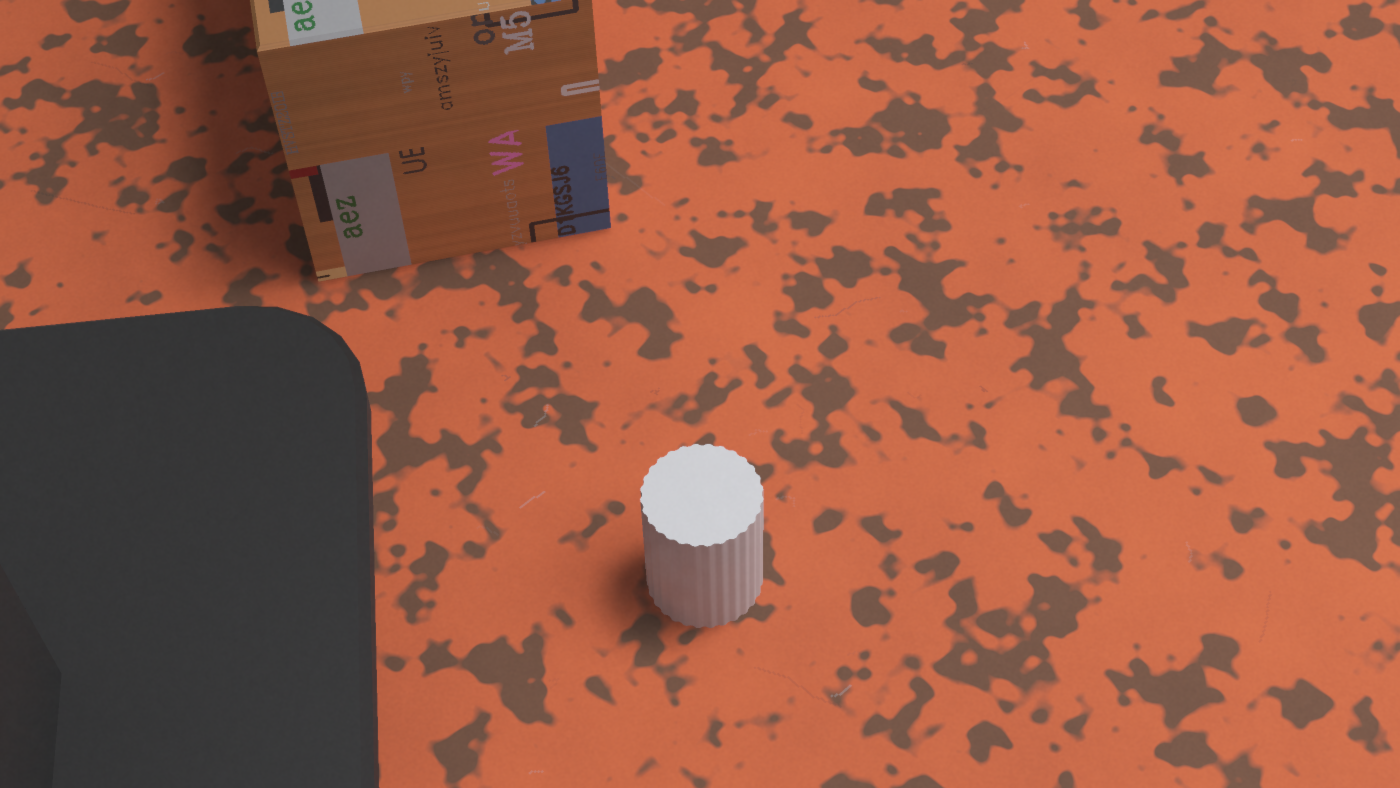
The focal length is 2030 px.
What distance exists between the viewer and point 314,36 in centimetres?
37.3

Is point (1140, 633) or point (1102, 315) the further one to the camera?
point (1102, 315)

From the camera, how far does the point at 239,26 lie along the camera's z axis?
0.47 m

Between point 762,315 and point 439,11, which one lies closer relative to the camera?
point 439,11

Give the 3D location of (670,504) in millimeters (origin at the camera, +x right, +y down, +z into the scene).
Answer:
(-5, 19, 357)

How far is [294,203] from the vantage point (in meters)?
0.44

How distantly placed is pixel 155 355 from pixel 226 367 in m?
0.01

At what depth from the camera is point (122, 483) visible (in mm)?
384

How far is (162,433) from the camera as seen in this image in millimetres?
391

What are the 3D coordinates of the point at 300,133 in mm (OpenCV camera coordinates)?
(-77, -50, 391)

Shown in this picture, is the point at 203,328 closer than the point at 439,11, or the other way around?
the point at 439,11

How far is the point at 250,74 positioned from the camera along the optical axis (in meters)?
0.46

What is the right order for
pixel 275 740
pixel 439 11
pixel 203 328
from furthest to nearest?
pixel 203 328 > pixel 439 11 > pixel 275 740

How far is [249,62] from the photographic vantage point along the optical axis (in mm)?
466

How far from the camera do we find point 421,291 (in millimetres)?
424

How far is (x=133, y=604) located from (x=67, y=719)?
0.080 ft

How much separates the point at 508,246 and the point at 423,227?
20mm

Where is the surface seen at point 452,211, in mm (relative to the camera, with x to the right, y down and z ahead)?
(-51, -37, 417)

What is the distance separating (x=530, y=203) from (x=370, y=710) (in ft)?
0.38

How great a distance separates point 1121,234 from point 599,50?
12.6 cm

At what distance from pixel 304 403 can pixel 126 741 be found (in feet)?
0.25

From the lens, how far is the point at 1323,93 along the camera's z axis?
0.45 m

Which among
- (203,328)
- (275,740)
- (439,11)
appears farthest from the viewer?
(203,328)
